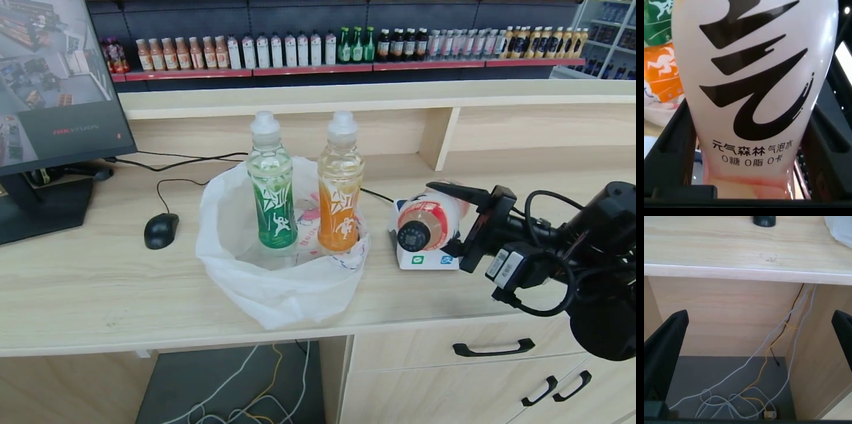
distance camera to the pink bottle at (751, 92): 6.9 cm
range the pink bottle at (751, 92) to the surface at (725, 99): 1.1 cm
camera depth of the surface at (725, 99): 7.1 cm
